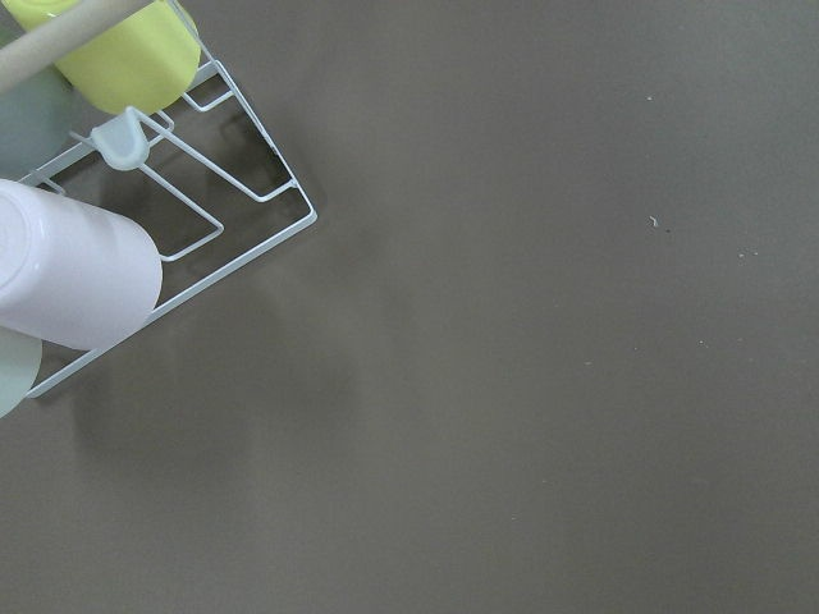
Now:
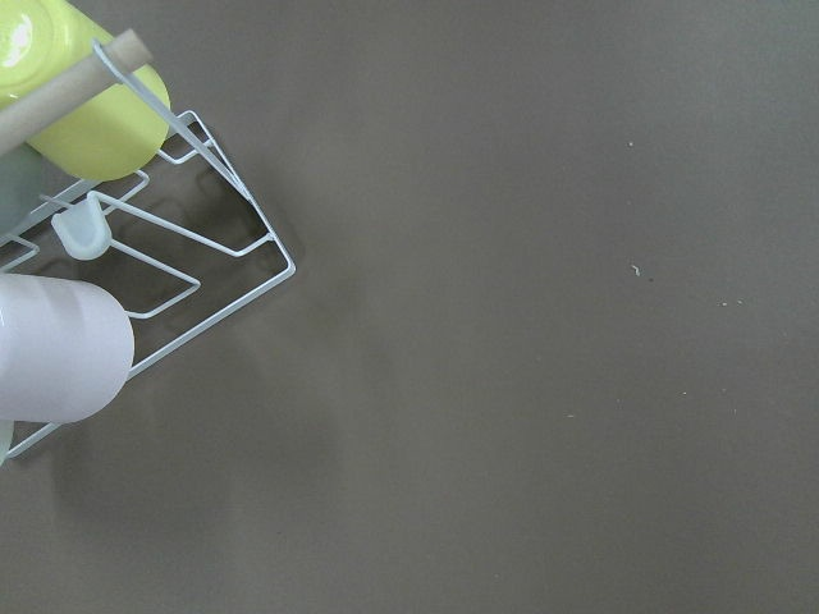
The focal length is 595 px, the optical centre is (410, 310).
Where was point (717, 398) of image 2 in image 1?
[733, 347]
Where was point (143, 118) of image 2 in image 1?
[177, 47]
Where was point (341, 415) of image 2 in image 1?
[359, 359]
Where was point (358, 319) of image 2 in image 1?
[378, 266]
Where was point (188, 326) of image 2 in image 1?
[210, 271]
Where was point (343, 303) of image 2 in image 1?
[363, 250]
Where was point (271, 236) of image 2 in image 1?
[294, 182]
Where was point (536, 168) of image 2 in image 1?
[556, 120]
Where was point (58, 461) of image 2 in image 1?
[79, 401]
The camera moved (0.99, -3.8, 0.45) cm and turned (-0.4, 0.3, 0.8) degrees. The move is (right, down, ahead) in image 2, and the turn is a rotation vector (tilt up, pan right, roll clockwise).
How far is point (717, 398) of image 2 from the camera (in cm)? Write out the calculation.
Match in image 1: (733, 347)
Lens distortion: small
Without the rotation = (733, 347) rotated by (0.4, -0.3, -0.8) degrees = (729, 338)
Disparity in y = 338 − 398 = -60 px
Pixels from centre = 338 − 310 = 28 px
Depth = (focal length × move down − pixels from centre × move ahead) ÷ disparity = (595 × (-3.8) − 28 × 0.45) ÷ (-60) = (-2261 − 12.6) ÷ (-60) = -2273.6 ÷ (-60) = 37.9 cm
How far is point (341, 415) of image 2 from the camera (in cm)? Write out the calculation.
Match in image 1: (359, 359)
Lens distortion: small
Without the rotation = (359, 359) rotated by (0.4, -0.3, -0.8) degrees = (357, 356)
Disparity in y = 356 − 415 = -59 px
Pixels from centre = 356 − 310 = 46 px
Depth = (focal length × move down − pixels from centre × move ahead) ÷ disparity = (595 × (-3.8) − 46 × 0.45) ÷ (-59) = (-2261 − 20.7) ÷ (-59) = -2281.7 ÷ (-59) = 38.7 cm
